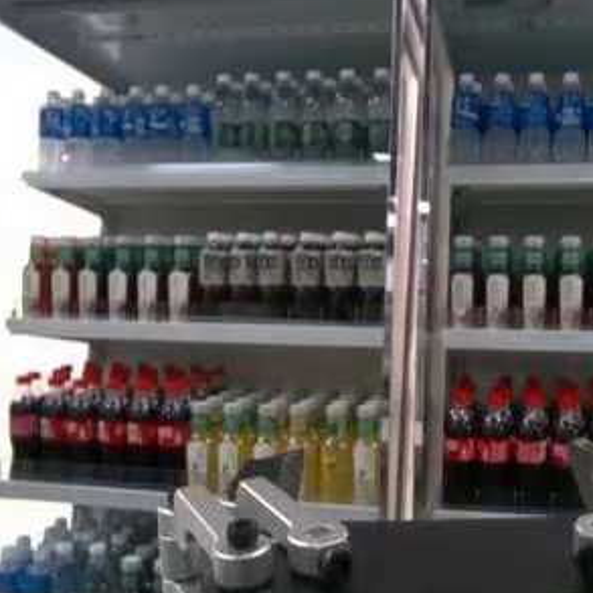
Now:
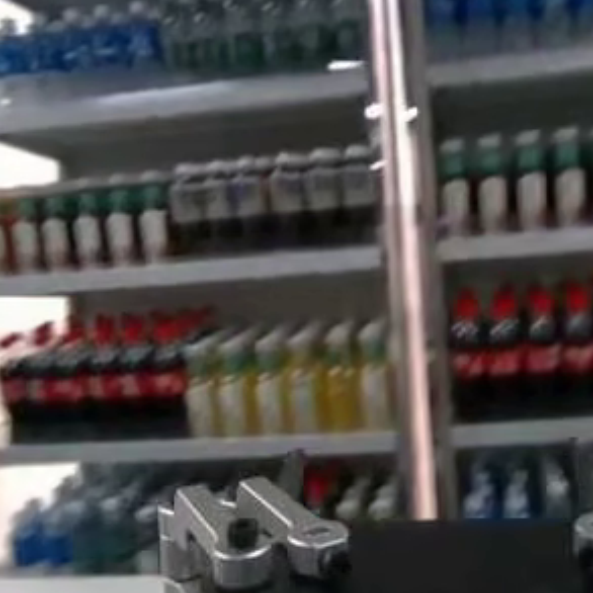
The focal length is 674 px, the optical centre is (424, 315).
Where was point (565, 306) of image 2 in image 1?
[558, 403]
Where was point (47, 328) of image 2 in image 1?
[66, 371]
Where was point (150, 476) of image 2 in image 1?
[140, 525]
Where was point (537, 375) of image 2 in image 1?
[525, 467]
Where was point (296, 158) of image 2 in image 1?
[318, 238]
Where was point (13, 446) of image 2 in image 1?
[13, 480]
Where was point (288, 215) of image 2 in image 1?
[304, 288]
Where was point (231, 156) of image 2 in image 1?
[259, 230]
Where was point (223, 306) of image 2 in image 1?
[233, 369]
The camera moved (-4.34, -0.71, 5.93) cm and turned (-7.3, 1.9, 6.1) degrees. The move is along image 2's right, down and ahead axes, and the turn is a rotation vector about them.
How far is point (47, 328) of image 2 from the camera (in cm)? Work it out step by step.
Match in image 1: (66, 371)
Lens distortion: small
Corrected for the turn = (66, 371) rotated by (7.3, -1.9, -6.1) degrees = (43, 325)
Shift in x = 43 − 47 = -4 px, too small to triangulate
Depth ≈ 148.7 cm
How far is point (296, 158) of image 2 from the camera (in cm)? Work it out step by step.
Match in image 1: (318, 238)
Lens distortion: small
Corrected for the turn = (318, 238) rotated by (7.3, -1.9, -6.1) degrees = (280, 162)
Shift in x = 280 − 296 = -16 px
Pixels from centre = 280 − 424 = -144 px
Depth = (focal length × move right − pixels from centre × move ahead) ÷ shift = (674 × (-4.34) − (-144) × 5.93) ÷ (-16) = (-2925.16 − (-853.92)) ÷ (-16) = -2071.24 ÷ (-16) = 129.5 cm
